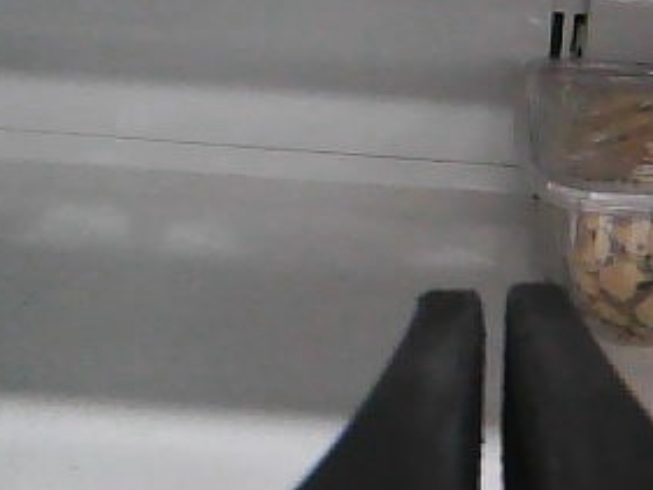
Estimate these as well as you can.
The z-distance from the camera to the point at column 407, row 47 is 23 in.
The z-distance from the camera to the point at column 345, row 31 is 24 in.
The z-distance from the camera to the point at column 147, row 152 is 25 in.
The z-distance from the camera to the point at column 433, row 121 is 24 in.
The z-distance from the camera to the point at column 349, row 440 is 4 in.
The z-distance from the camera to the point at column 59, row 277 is 22 in.
